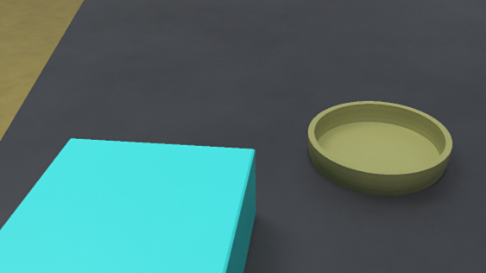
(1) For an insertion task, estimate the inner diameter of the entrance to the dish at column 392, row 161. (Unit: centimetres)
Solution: around 6 centimeters
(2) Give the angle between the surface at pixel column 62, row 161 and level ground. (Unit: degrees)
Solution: around 0 deg
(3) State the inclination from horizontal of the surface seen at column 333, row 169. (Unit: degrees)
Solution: around 86 deg
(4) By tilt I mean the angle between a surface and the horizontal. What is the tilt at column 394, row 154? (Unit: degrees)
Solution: around 0 deg
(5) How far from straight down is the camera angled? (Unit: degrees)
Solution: around 59 deg
